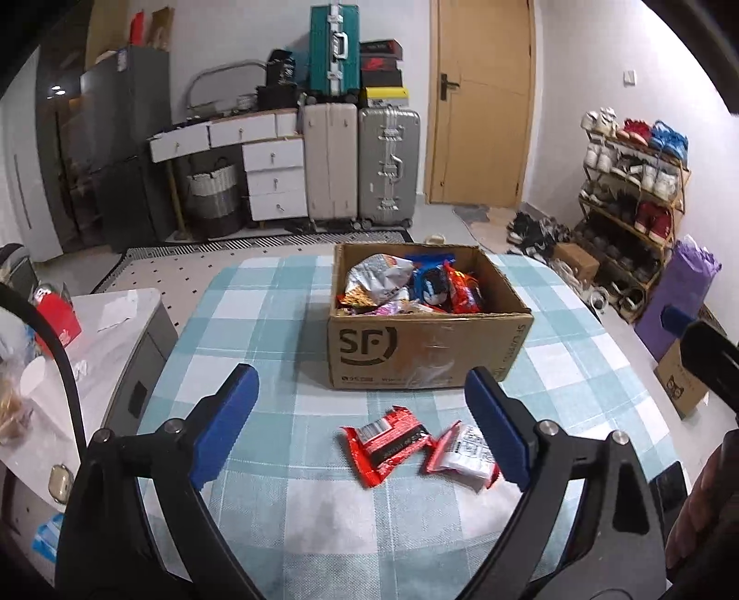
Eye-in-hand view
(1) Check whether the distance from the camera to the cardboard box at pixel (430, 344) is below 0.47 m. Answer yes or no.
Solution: Yes.
